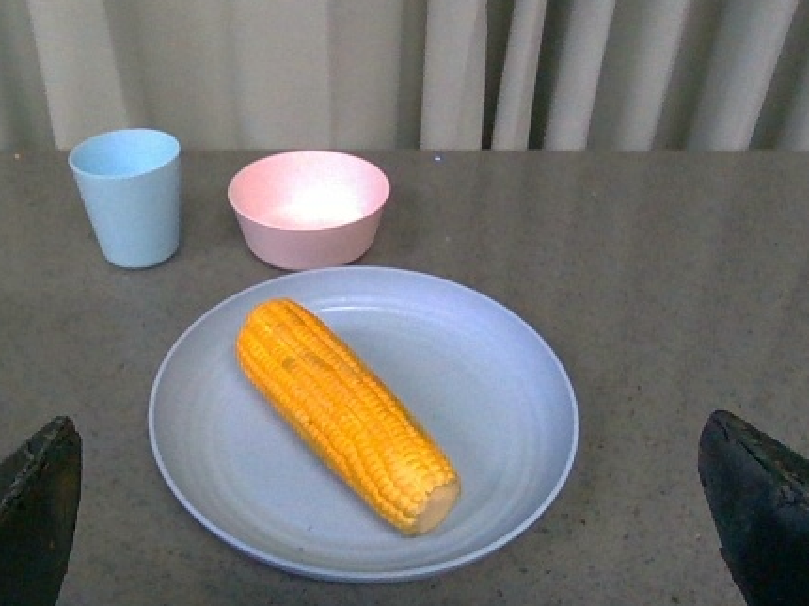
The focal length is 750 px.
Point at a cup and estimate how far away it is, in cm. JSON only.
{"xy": [130, 219], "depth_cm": 51.9}
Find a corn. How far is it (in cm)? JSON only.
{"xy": [318, 384], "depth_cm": 38.0}
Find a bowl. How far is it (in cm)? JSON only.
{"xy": [307, 206], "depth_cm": 60.1}
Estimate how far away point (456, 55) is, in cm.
65.5
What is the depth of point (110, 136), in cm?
55.0
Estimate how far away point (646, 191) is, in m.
0.65
